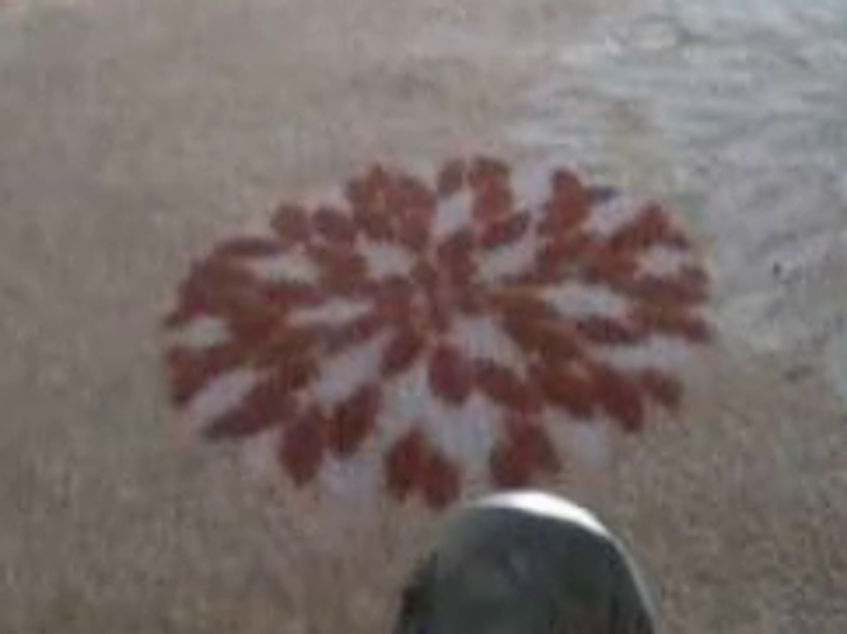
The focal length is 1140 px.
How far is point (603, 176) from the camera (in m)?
0.491
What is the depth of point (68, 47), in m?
0.693
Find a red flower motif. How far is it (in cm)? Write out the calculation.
Pixel: (425, 338)
Opposite edges: (165, 362), (702, 308)
Apparent span = sqrt((702 - 165)**2 + (362 - 308)**2) = 540 px
Physical span ~ 19.5 cm
Distance from the camera = focal length * physical span / apparent span = 1140 * 19.5 / 540 = 41.2 cm
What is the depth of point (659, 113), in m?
0.529
